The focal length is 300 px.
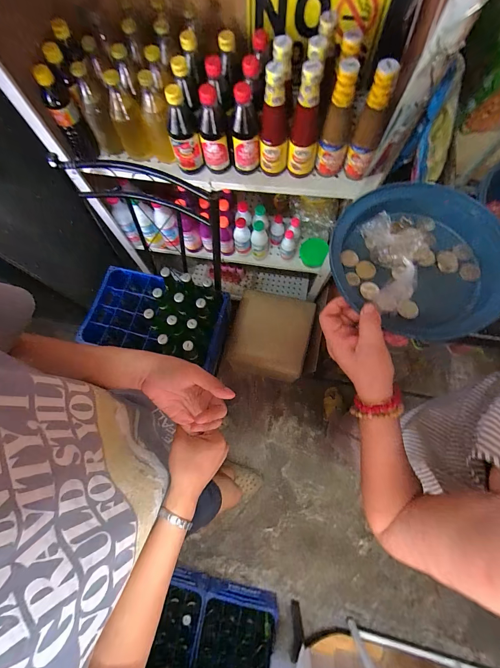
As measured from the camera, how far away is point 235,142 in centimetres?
61.2

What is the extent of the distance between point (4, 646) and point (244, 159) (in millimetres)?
754

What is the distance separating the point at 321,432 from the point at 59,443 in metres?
1.171

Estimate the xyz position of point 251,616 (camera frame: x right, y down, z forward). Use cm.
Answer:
(-0.2, 99.2, 103.1)

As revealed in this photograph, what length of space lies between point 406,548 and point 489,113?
71.0 cm

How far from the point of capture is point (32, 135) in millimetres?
593

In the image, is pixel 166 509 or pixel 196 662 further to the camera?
pixel 196 662

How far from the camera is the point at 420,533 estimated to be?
0.337 m

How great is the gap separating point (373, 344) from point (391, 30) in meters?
0.672

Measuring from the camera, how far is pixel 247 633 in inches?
39.53

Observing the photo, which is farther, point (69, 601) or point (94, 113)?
point (94, 113)

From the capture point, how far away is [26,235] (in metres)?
0.886

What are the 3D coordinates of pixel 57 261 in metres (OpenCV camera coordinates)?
(-0.635, -0.234, 0.961)

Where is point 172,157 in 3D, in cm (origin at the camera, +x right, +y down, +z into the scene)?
(-17.6, -38.8, 66.2)

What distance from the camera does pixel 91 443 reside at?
1.085 feet

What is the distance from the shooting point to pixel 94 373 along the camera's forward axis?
1.296 feet

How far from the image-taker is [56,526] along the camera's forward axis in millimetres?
244

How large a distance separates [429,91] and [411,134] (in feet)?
0.277

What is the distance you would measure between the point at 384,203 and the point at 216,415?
1.184ft

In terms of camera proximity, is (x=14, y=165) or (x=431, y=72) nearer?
(x=431, y=72)

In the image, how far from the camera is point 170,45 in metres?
0.611

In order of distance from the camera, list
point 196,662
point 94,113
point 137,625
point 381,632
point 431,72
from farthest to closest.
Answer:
point 381,632, point 196,662, point 94,113, point 431,72, point 137,625

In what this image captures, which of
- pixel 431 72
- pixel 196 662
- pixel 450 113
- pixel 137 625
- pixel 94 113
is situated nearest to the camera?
pixel 137 625
